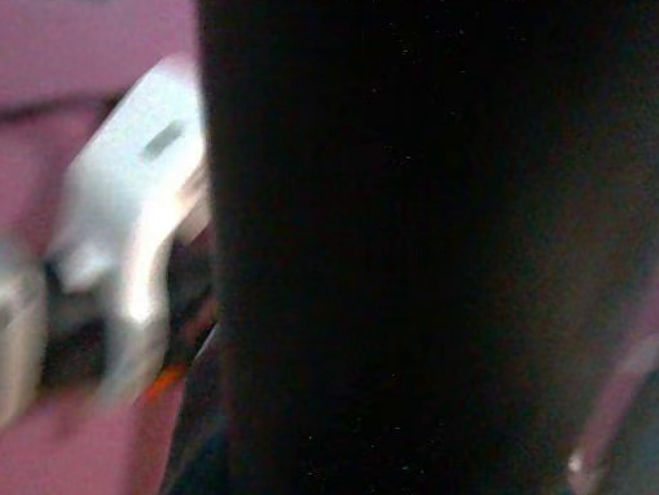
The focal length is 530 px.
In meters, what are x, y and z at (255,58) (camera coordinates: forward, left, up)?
(0.048, 0.007, 0.018)

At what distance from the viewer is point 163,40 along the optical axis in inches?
8.12

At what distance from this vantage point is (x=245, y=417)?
62 mm

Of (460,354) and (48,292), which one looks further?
(48,292)

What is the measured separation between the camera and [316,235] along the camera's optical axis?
2.00 inches

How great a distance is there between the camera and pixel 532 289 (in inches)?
2.04

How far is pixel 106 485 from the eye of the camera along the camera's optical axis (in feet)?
1.000

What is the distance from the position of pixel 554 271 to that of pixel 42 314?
0.461ft

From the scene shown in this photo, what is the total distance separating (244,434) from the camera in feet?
0.206

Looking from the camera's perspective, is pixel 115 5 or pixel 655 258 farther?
pixel 115 5

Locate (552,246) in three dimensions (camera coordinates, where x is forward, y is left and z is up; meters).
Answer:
(0.051, -0.021, 0.000)

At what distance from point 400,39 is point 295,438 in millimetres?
43

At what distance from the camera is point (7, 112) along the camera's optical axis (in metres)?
0.208

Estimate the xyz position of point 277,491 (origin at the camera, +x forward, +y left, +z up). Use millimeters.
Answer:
(61, 6, -28)

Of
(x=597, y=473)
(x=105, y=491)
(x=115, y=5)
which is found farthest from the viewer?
(x=597, y=473)

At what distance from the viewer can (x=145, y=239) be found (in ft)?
0.500

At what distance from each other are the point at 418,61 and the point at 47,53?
0.678ft

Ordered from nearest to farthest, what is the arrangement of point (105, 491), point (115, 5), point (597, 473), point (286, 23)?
point (286, 23) → point (115, 5) → point (105, 491) → point (597, 473)

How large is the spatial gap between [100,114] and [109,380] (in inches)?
4.55

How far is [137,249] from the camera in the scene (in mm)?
151

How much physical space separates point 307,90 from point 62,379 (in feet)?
0.475
